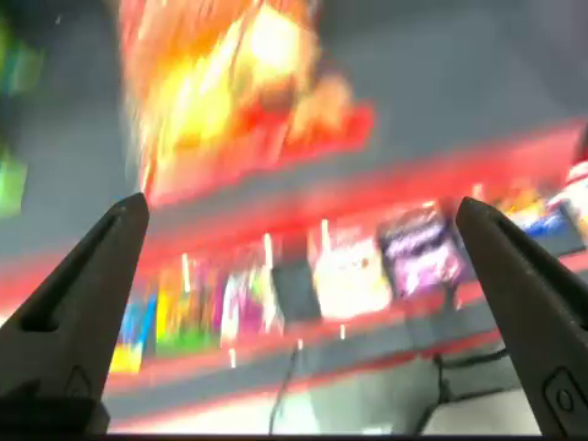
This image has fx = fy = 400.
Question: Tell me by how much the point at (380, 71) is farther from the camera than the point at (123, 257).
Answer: Roughly 22.9 cm

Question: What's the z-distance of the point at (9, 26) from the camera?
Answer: Roughly 39.8 cm

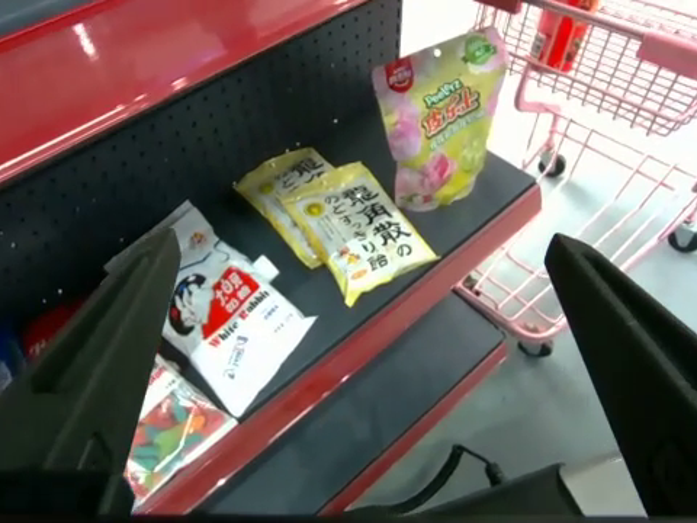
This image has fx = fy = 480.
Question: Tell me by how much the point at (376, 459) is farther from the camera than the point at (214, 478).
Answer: Roughly 36.9 cm

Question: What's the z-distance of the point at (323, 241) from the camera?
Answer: Roughly 59.1 cm

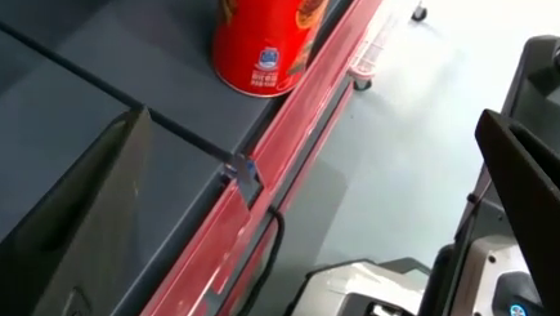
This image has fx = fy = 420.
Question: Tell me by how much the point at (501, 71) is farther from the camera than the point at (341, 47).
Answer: Roughly 136.3 cm

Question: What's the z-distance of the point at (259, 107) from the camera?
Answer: Roughly 28.3 cm

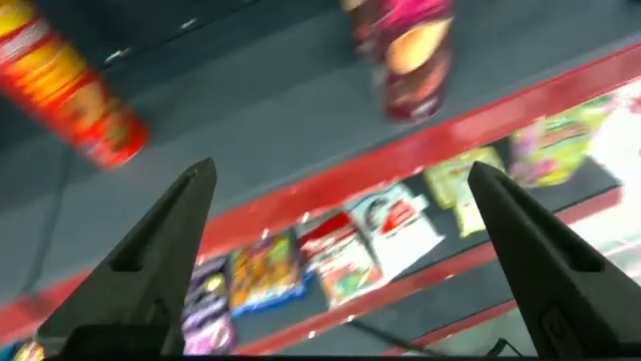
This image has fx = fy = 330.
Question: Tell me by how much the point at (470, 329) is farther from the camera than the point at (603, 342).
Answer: Roughly 95.4 cm

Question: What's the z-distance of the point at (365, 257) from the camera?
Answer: Roughly 67.5 cm

